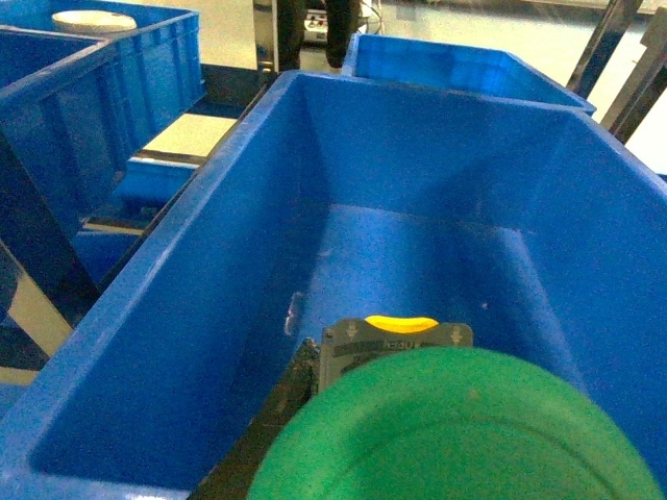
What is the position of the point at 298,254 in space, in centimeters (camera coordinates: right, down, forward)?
(-5.1, -0.3, 48.7)

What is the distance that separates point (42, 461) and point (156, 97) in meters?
0.68

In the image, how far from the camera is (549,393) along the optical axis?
0.206 ft

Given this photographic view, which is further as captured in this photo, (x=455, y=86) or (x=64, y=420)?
(x=455, y=86)

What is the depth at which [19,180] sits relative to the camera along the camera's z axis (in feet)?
0.74

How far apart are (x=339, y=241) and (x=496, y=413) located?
0.46 metres

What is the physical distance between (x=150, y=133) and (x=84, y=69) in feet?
0.72

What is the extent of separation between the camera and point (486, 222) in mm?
568

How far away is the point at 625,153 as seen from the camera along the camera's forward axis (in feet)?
1.28

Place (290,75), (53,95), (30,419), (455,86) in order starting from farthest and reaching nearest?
(455,86) > (290,75) > (53,95) > (30,419)

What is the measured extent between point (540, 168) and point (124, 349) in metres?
0.50

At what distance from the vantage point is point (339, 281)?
460mm

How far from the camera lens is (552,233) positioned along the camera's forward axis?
47.7 centimetres

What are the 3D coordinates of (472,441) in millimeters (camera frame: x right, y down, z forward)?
(18, 26, 58)

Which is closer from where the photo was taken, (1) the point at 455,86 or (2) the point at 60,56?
(2) the point at 60,56

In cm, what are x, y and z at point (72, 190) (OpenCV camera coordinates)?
(-29.7, -7.4, 45.5)

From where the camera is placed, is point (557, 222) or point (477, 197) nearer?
point (557, 222)

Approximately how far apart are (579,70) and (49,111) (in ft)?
2.99

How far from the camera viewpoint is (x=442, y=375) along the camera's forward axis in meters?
0.07

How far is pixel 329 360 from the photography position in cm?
8.7

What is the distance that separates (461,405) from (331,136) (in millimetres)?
493

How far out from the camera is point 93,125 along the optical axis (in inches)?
19.13

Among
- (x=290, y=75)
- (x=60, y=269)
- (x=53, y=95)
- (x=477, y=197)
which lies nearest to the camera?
(x=60, y=269)
